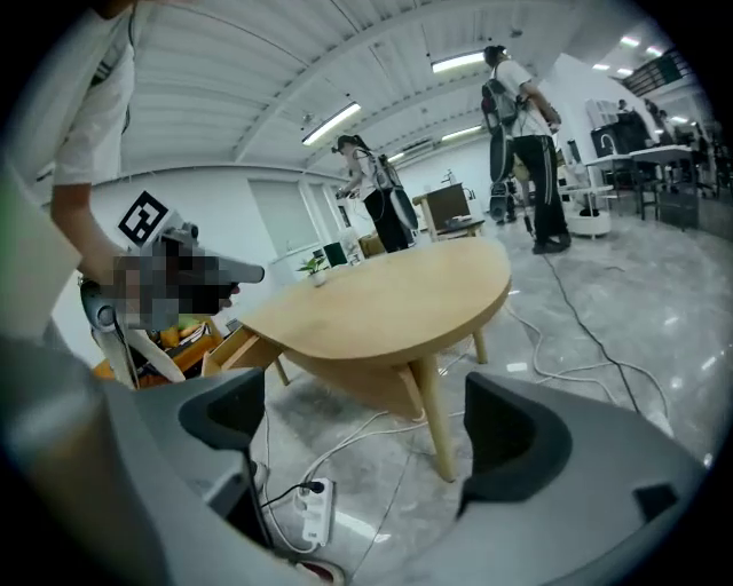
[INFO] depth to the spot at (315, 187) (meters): 4.49
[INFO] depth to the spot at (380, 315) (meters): 0.21
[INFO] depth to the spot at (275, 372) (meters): 0.96
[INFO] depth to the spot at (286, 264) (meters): 2.65
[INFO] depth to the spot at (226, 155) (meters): 2.02
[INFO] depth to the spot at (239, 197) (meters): 2.41
